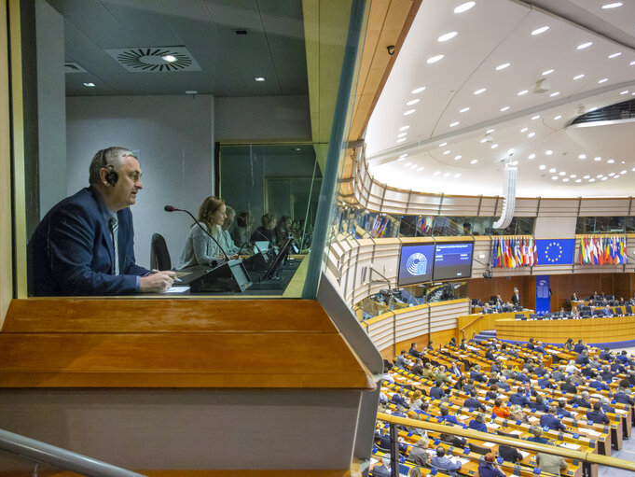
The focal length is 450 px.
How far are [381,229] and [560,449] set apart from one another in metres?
12.4

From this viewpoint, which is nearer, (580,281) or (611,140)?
(611,140)

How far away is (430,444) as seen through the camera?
6090mm

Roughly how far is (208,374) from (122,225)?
0.74 metres

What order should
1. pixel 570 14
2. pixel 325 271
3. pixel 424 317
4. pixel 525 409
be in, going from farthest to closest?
pixel 424 317
pixel 525 409
pixel 570 14
pixel 325 271

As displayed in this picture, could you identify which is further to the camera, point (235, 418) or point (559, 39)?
point (559, 39)

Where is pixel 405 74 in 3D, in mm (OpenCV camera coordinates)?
(1291, -2421, 6689)

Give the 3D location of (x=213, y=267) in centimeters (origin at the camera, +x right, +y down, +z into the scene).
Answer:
(-37, 10, 161)

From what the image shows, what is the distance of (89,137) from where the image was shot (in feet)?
5.51

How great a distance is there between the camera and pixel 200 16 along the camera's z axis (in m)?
1.59

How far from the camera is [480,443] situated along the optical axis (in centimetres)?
608

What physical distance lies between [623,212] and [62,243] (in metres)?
25.5

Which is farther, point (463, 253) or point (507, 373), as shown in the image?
point (463, 253)

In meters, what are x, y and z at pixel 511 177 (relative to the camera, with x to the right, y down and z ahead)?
(7.03, -2.20, 16.50)

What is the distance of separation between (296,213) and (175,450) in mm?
823

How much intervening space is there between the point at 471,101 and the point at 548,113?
4017 mm

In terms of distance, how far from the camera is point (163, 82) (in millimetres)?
1752

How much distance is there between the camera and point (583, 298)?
74.2 ft

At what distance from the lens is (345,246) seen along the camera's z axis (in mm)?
2893

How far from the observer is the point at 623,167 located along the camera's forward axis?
18943mm

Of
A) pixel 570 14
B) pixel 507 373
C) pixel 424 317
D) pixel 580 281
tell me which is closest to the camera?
pixel 570 14

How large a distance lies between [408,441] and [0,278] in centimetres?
622

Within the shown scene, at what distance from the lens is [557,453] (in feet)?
8.55
